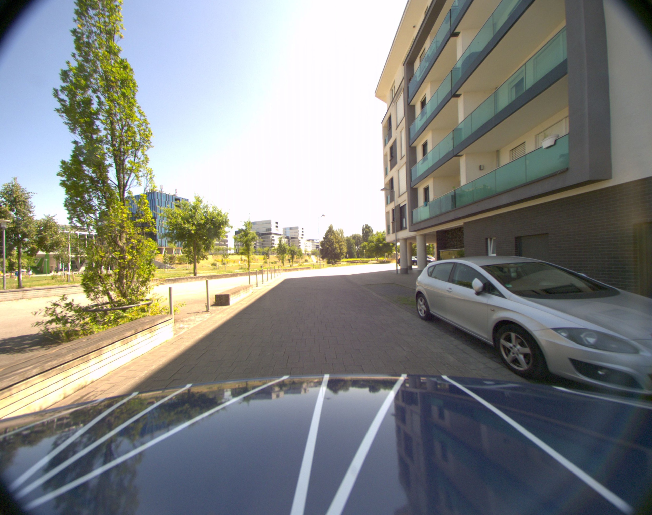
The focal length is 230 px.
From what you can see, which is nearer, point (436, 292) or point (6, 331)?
point (436, 292)

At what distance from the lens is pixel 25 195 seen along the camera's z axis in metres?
16.3

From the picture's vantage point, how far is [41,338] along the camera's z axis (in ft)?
15.0

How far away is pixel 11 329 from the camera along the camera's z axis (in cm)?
606

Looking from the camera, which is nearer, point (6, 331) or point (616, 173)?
point (616, 173)

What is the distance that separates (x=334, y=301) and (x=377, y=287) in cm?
433

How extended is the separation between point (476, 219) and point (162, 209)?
71.4 feet

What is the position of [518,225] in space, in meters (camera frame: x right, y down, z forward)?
(6.78, -1.21, 8.12)

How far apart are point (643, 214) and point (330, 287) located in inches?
411

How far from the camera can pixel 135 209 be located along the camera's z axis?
205 inches

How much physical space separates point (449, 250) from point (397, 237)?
22.3ft

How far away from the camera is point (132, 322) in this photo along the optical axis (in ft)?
15.6

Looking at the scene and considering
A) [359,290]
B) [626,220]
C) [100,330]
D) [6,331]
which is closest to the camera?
[100,330]

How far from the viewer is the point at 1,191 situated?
51.5ft

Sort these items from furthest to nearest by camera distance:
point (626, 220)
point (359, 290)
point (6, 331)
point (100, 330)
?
point (359, 290) > point (6, 331) > point (626, 220) > point (100, 330)

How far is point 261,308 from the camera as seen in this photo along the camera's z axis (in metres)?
7.92

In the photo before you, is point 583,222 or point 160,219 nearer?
point 583,222

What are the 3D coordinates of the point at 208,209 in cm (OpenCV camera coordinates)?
(-1022, -438, 1969)

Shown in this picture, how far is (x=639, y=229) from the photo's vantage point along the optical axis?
5.15 metres

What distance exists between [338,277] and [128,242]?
49.6 ft

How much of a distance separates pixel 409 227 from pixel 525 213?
8255mm

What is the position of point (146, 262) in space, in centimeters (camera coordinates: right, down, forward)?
(-418, 7, 531)

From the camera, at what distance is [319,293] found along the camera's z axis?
10492mm
